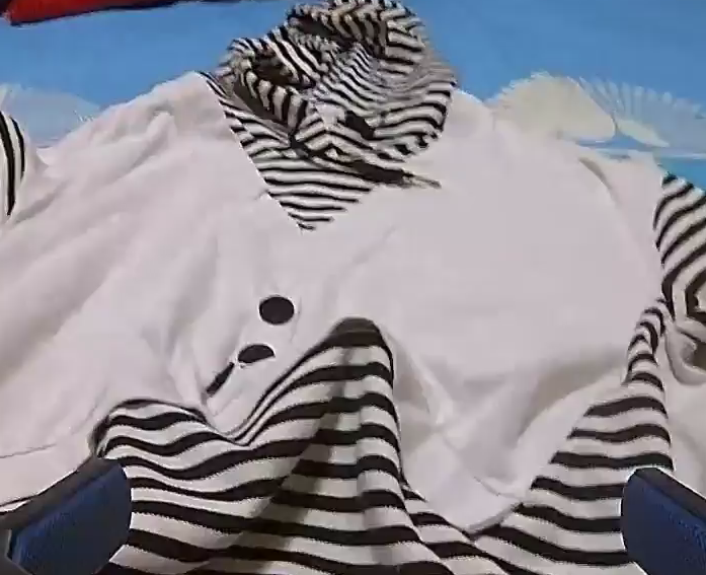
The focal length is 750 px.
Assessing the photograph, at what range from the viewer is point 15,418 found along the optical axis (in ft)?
1.242

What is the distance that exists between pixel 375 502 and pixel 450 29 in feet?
2.237

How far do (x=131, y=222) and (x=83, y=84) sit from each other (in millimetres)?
312

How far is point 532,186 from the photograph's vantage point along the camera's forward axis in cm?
55.5

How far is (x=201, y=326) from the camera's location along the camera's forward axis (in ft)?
1.429

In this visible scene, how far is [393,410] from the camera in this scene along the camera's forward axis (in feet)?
1.104

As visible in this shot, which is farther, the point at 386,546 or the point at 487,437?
the point at 487,437

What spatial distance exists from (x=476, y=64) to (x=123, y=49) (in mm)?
410

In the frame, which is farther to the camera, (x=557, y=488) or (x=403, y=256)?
(x=403, y=256)

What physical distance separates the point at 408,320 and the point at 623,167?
24.5 centimetres

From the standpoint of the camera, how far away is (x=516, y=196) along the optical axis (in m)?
0.546

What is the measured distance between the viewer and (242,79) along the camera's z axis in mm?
667

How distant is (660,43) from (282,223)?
0.578 meters

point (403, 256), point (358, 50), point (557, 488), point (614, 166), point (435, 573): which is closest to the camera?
point (435, 573)

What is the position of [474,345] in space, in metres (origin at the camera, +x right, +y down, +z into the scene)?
(0.066, 0.032, 0.411)

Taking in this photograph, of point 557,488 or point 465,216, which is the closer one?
point 557,488

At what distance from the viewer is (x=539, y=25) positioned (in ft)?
2.864

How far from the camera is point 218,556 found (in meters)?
0.303

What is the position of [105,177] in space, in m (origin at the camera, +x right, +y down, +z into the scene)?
(-0.194, -0.086, 0.571)

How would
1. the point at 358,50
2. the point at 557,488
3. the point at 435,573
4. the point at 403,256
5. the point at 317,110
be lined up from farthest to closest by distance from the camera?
the point at 358,50, the point at 317,110, the point at 403,256, the point at 557,488, the point at 435,573

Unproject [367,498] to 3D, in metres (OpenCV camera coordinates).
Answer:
(0.006, 0.088, 0.310)

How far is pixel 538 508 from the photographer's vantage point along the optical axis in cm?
32.3

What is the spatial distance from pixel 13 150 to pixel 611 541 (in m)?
0.507
